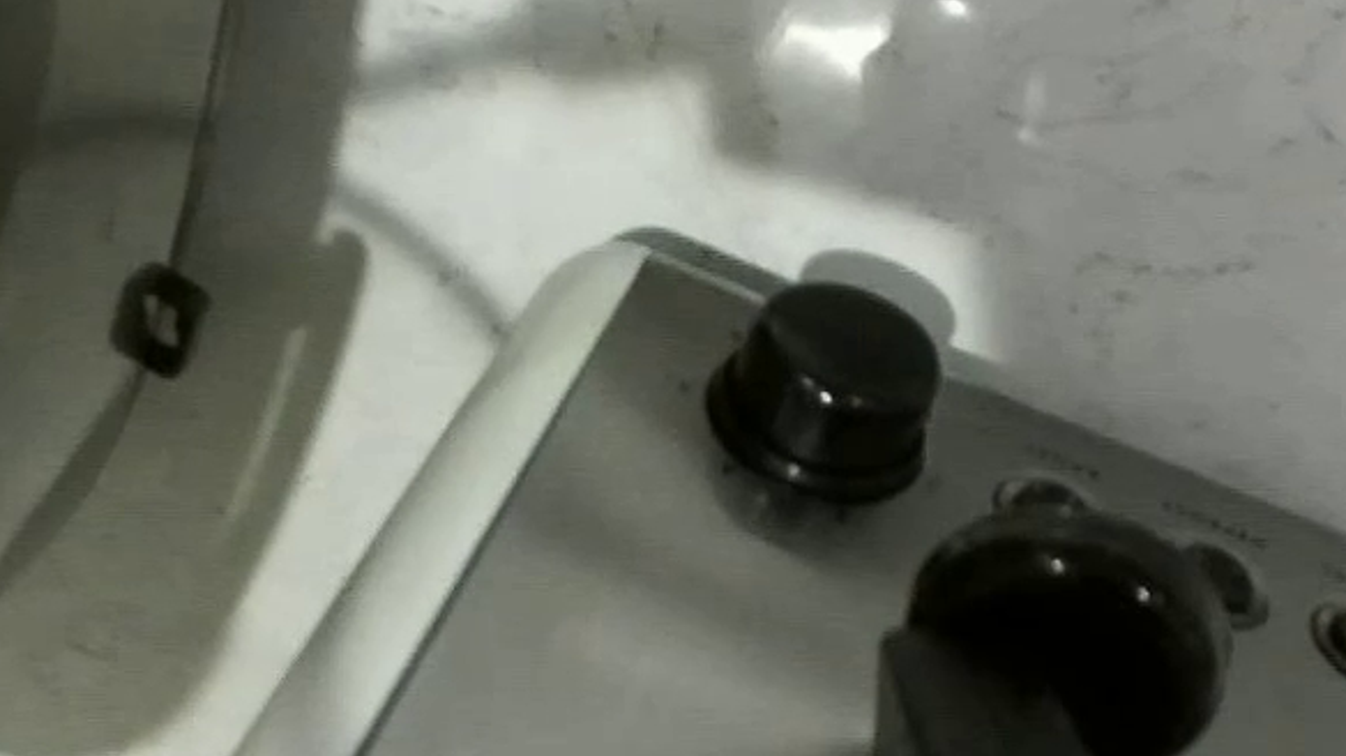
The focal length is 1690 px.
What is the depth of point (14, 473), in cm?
24.1
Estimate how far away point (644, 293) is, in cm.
23.3
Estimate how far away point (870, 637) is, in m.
0.201
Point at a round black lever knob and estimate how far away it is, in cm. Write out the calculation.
Position in the image: (1128, 630)
Opposite edges: (967, 527), (1217, 711)
Apparent size = √((1217 − 967)² + (711 − 527)²) = 310 px
Real size ≈ 3.0 cm
Distance from the camera = focal length × real size / apparent size = 1690 × 3.0 / 310 = 16.4 cm
